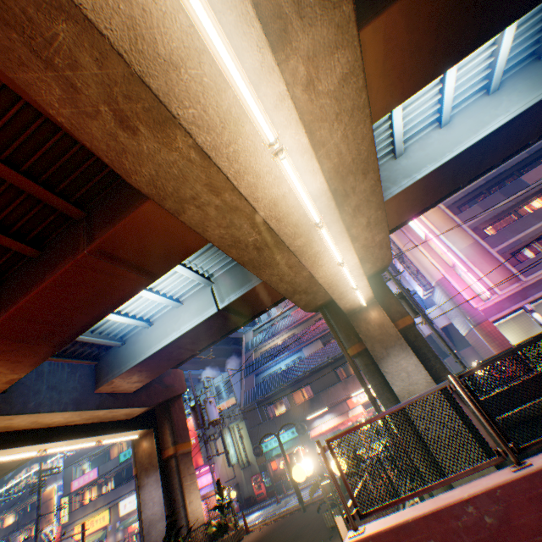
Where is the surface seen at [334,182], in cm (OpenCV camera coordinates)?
(153, -215, 658)

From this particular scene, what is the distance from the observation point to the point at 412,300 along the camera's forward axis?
15344mm

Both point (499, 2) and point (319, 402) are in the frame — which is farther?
point (319, 402)

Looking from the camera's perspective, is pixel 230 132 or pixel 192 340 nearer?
pixel 230 132

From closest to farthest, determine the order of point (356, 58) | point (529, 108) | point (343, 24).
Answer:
point (343, 24)
point (356, 58)
point (529, 108)

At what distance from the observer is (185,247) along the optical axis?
753 centimetres

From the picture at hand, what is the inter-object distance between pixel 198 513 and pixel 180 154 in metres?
17.2

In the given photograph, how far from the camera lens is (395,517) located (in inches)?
157

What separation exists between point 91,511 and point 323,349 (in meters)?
32.6

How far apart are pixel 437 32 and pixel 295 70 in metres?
3.72

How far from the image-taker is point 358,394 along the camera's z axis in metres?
23.5

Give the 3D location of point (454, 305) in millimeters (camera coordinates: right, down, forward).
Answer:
(15624, 2923, 23094)

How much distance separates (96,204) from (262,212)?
4634 millimetres

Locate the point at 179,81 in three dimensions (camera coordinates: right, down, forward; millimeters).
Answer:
(-1110, -2308, 3305)

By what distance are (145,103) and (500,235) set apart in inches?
1122

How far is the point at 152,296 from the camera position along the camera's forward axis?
10625 mm

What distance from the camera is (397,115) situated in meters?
8.38

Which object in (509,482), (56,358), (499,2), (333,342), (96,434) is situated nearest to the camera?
(509,482)

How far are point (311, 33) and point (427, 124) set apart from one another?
777 cm

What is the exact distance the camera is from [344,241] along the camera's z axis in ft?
25.2

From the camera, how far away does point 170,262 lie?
7.75m

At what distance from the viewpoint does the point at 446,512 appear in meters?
3.64

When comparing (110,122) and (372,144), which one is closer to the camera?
(110,122)
